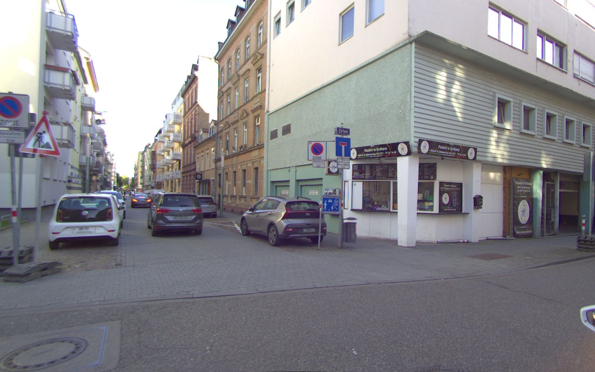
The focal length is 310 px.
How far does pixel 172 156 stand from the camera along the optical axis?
153 feet

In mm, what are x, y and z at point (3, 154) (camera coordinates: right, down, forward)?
(-13537, -1476, 13928)

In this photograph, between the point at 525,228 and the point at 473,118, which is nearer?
the point at 473,118

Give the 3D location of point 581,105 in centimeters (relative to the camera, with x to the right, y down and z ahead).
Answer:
(1447, -407, 1567)

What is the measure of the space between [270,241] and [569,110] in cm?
1613

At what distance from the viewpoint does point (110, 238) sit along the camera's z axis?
860 cm

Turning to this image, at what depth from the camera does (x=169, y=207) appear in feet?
34.8

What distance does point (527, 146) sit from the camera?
13013 millimetres

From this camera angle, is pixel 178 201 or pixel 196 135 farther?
pixel 196 135

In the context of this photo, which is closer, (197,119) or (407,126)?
(407,126)

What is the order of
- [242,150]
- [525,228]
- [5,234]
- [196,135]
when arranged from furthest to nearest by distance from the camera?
[196,135] > [242,150] > [525,228] > [5,234]

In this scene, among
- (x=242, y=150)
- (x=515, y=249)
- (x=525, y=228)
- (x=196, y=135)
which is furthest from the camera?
(x=196, y=135)

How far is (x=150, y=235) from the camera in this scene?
10908 mm

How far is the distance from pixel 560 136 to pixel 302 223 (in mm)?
13674

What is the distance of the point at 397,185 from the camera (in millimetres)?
9978

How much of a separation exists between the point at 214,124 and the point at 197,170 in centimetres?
720

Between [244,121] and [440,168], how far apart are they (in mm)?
15571

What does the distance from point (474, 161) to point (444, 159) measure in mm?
1293

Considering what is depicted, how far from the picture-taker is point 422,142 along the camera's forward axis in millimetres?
9620

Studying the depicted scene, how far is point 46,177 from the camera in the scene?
17218 millimetres

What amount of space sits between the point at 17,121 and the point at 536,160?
1733cm

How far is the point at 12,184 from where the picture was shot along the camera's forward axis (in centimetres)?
1422

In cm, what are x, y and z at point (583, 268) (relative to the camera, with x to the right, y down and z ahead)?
(644, 176, 694)
